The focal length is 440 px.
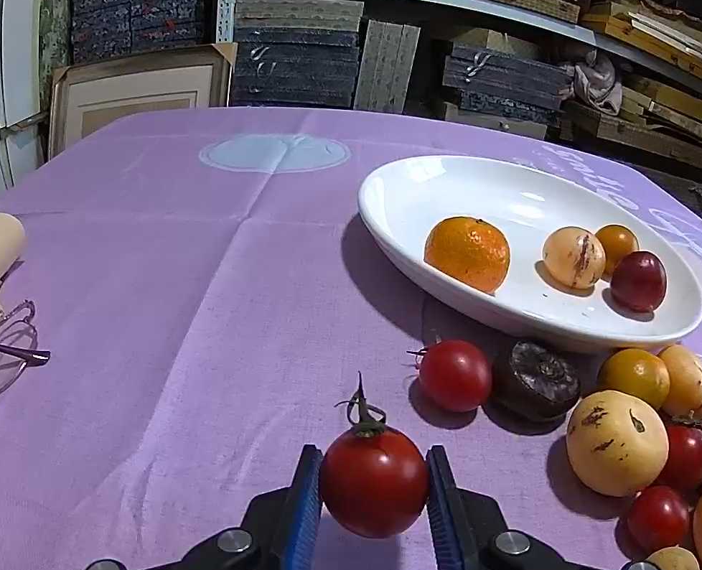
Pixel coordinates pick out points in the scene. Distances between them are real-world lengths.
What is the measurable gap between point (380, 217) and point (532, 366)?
0.139 metres

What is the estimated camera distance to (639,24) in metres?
1.036

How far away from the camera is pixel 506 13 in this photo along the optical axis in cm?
113.2

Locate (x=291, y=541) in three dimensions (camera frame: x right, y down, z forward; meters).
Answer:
(-0.012, 0.047, 0.072)

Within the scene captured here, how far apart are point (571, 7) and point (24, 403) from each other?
156.7 centimetres

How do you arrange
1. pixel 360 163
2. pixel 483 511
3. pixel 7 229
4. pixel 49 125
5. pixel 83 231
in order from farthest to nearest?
pixel 49 125 → pixel 360 163 → pixel 83 231 → pixel 7 229 → pixel 483 511

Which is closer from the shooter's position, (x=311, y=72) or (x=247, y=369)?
(x=247, y=369)

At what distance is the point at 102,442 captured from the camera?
15.4cm

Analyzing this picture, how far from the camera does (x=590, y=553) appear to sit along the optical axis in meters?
0.127

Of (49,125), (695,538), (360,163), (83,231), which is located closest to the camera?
(695,538)

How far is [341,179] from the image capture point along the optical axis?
1.346 feet

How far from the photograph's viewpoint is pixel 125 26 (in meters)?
1.188

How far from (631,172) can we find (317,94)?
3.182 ft

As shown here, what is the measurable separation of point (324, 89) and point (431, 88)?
14.31 inches

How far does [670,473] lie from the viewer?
13.9 cm

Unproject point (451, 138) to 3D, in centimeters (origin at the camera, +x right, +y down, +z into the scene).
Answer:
(14.2, -21.7, 60.9)

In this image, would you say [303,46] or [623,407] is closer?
[623,407]

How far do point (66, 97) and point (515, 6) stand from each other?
4.738ft

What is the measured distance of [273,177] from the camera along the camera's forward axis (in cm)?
40.4

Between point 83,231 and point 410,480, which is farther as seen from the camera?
point 83,231

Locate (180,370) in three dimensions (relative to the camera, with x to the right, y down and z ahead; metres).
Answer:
(-0.080, 0.038, 0.193)

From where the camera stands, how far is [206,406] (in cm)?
17.7

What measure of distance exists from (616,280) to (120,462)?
0.970ft
